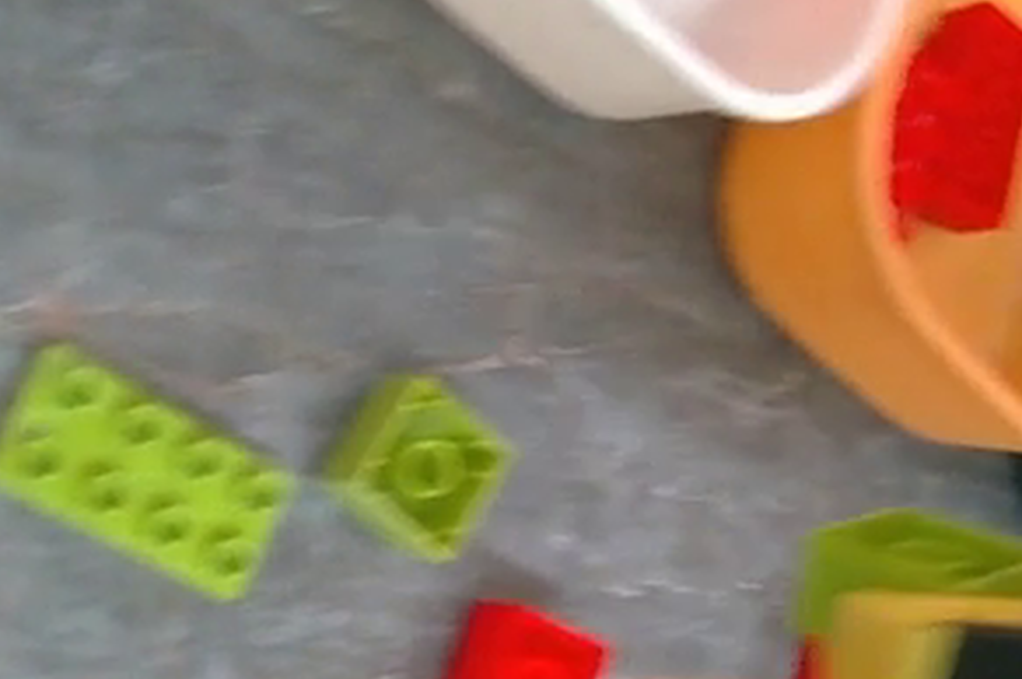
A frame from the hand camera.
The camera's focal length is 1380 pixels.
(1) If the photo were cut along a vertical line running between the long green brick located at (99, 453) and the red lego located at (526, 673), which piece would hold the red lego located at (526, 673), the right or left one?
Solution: right
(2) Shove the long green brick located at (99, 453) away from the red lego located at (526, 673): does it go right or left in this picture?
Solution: left
